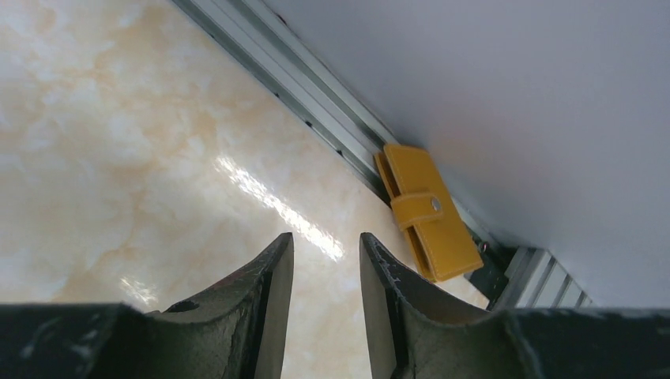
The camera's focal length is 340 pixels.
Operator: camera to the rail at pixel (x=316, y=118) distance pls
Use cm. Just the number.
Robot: 25.0
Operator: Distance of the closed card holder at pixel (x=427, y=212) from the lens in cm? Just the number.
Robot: 24.1
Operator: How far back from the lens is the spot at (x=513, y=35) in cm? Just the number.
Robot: 14.8
